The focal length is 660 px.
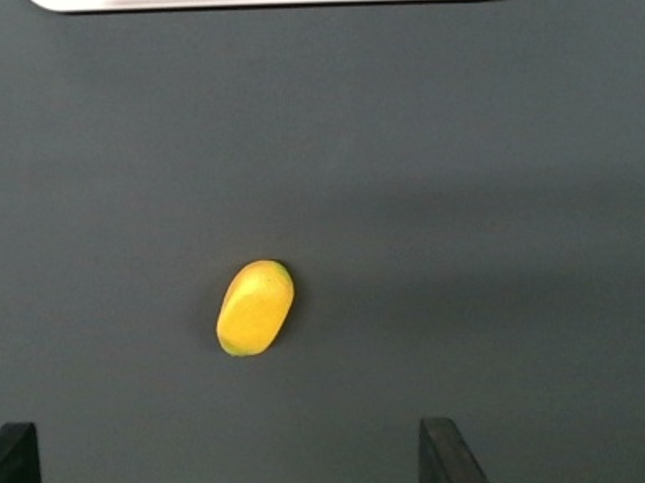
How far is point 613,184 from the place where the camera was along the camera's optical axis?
51.0 centimetres

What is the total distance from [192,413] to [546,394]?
0.297 metres

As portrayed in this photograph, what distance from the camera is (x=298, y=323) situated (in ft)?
1.750

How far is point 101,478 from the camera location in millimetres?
567

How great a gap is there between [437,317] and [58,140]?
1.072ft

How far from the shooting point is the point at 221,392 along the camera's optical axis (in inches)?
21.58

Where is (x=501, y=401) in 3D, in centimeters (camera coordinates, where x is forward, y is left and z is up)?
(56.5, -14.8, -13.4)

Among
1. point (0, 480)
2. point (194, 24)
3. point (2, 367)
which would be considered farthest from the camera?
point (2, 367)

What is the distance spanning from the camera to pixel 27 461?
0.140m

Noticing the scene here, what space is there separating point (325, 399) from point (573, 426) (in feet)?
0.693

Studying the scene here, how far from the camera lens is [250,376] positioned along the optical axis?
545mm

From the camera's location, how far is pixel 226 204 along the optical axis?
0.498 metres

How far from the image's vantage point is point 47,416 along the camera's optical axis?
0.545 meters

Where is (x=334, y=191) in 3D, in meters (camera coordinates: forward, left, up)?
(0.501, -0.008, 0.039)

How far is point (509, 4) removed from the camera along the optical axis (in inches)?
18.25

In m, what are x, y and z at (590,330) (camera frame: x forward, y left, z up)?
(0.548, -0.215, -0.072)

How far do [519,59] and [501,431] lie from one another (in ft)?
1.012

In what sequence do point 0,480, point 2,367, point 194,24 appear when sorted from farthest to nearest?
point 2,367 → point 194,24 → point 0,480

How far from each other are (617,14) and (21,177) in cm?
45.2

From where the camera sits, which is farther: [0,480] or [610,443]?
[610,443]

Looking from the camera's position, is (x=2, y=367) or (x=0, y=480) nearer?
(x=0, y=480)

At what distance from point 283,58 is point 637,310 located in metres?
0.345

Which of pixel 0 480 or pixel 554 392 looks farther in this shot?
pixel 554 392
